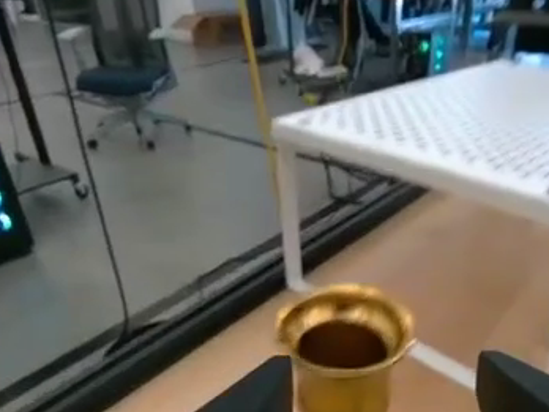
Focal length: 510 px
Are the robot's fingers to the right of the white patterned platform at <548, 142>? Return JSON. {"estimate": false}
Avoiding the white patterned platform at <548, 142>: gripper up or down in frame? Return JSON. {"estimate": "down"}
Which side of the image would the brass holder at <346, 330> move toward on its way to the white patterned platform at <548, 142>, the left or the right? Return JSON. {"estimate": "right"}
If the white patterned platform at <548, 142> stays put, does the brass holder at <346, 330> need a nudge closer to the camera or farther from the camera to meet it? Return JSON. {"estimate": "farther"}
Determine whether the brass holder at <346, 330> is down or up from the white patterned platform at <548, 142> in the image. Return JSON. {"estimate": "down"}
